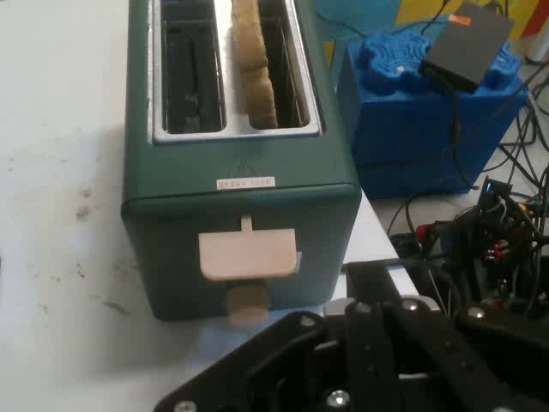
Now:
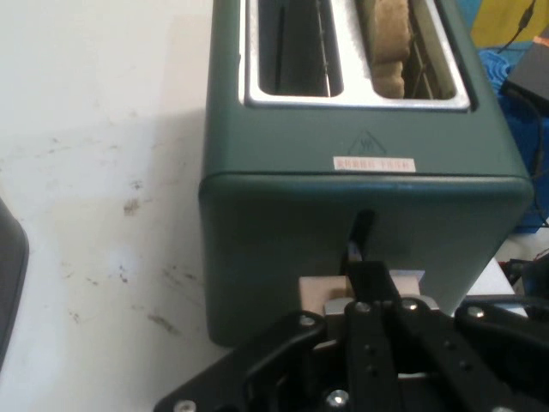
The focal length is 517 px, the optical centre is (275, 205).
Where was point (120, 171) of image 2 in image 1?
[71, 182]
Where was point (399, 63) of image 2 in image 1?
[265, 103]
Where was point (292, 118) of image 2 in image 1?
[187, 151]
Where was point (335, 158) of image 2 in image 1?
[218, 180]
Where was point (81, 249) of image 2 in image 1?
[44, 252]
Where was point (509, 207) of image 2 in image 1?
[344, 204]
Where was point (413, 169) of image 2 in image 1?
[273, 184]
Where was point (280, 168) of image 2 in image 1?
[178, 192]
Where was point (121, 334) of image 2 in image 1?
[82, 319]
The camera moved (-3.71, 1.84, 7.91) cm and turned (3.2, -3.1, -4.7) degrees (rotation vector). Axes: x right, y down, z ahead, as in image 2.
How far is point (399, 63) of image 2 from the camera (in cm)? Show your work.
Match in image 1: (265, 103)
Lens distortion: small
Corrected for the turn = (265, 103) rotated by (-3.2, 3.1, 4.7) degrees = (300, 133)
Parallax in x = 300 − 399 = -99 px
Pixels from centre = 300 − 275 = 25 px
Depth = (focal length × move right − pixels from centre × move ahead) ÷ parallax = (517 × (-3.71) − 25 × 7.91) ÷ (-99) = (-1918.07 − 197.75) ÷ (-99) = -2115.82 ÷ (-99) = 21.4 cm
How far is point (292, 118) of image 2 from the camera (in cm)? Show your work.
Match in image 1: (187, 151)
Lens distortion: small
Corrected for the turn = (187, 151) rotated by (-3.2, 3.1, 4.7) degrees = (219, 175)
Parallax in x = 219 − 292 = -73 px
Pixels from centre = 219 − 275 = -56 px
Depth = (focal length × move right − pixels from centre × move ahead) ÷ parallax = (517 × (-3.71) − (-56) × 7.91) ÷ (-73) = (-1918.07 − (-442.96)) ÷ (-73) = -1475.11 ÷ (-73) = 20.2 cm
